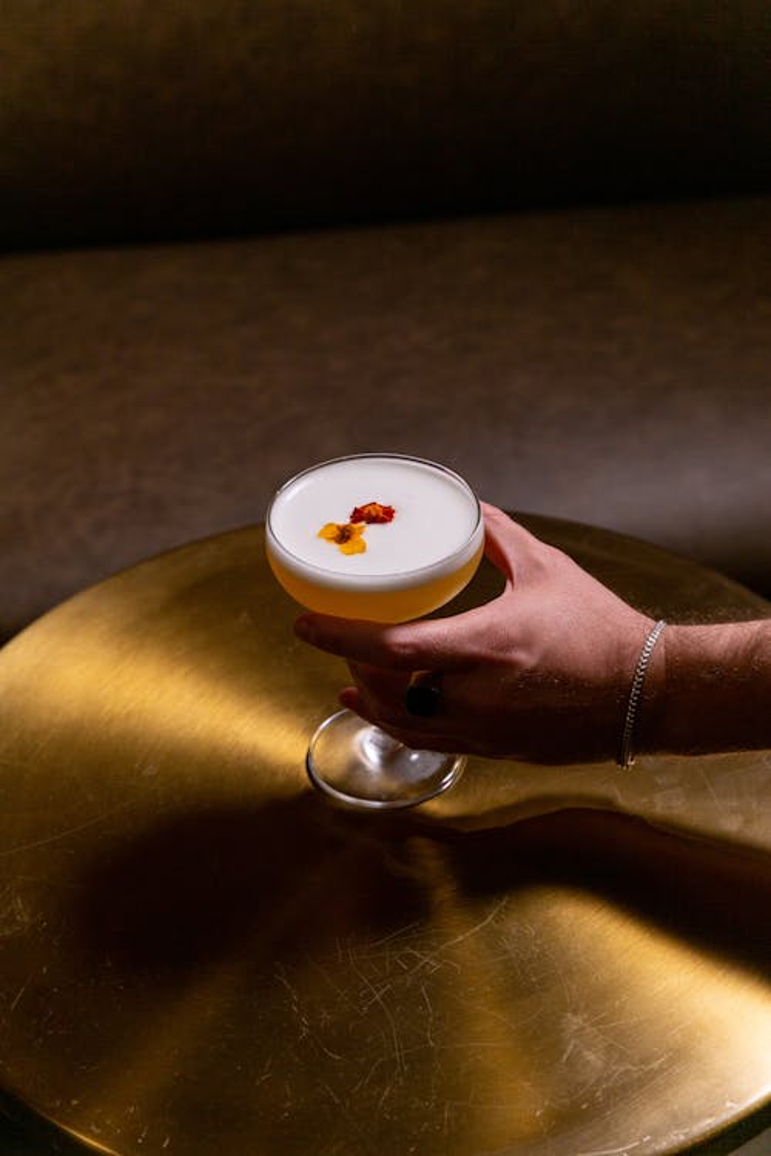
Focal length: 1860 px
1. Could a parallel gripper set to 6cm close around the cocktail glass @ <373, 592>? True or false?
False
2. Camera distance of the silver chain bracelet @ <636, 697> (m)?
0.808m
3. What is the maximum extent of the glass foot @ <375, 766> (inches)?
2.7in
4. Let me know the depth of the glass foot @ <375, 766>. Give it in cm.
84.8cm
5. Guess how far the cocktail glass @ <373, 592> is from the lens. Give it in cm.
76.4cm
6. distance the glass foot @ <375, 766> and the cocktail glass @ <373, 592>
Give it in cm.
11.6cm
